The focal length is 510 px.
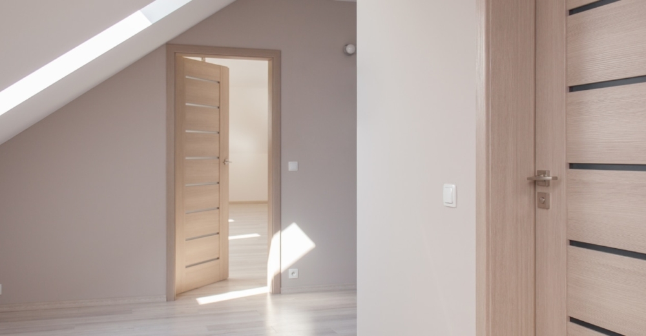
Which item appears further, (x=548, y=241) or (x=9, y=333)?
(x=9, y=333)

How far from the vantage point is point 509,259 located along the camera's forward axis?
179cm

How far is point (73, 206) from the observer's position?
4379 mm

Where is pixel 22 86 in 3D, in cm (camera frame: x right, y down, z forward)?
(-186, -50, 317)

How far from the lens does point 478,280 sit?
1.81 meters

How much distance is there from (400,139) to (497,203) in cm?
72

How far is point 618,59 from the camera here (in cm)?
156

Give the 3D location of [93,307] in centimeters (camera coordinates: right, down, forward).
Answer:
(-195, 118, 436)

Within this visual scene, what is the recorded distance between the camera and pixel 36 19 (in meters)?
2.04

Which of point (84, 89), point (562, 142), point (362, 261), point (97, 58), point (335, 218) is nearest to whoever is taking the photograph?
point (562, 142)

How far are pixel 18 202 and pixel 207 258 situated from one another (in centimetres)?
172

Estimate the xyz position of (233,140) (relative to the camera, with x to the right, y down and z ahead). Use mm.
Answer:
(-2101, -645, 12047)

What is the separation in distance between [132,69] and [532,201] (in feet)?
12.1

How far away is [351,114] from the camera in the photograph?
5027 mm

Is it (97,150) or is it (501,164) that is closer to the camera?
(501,164)

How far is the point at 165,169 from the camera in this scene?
4.56 meters

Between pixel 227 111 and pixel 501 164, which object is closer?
pixel 501 164

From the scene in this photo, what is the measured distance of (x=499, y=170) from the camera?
1.78 meters

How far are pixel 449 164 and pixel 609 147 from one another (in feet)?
1.86

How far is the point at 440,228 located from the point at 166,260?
3155 millimetres

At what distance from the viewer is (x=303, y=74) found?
4.89 m

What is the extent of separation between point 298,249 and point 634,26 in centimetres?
377

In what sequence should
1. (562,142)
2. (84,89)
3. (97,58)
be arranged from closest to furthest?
(562,142) < (97,58) < (84,89)
